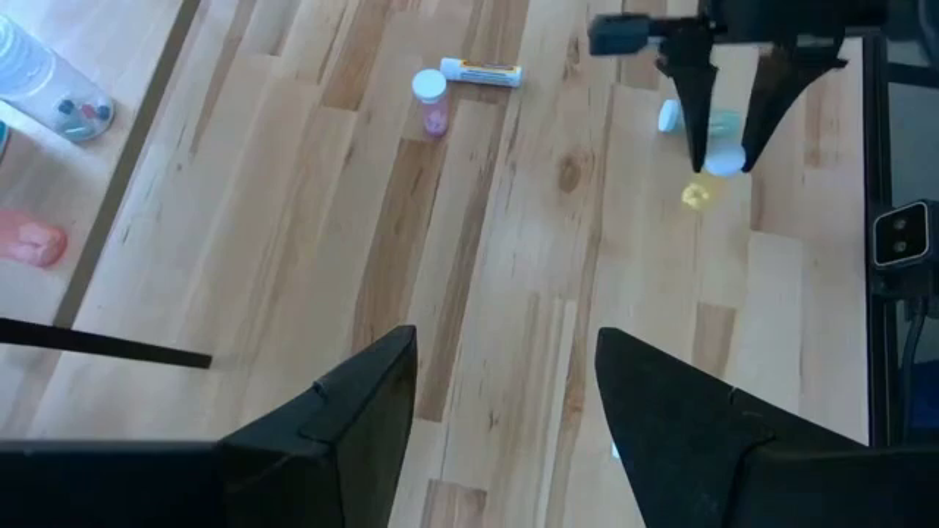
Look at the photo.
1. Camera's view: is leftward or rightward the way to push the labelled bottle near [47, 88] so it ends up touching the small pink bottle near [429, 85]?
Rightward.
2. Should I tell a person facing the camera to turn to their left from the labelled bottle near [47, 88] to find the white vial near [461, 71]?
Yes.
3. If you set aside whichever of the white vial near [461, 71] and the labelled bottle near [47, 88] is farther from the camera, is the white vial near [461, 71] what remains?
No.
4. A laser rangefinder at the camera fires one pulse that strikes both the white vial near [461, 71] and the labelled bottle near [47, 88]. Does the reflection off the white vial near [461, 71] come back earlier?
No.
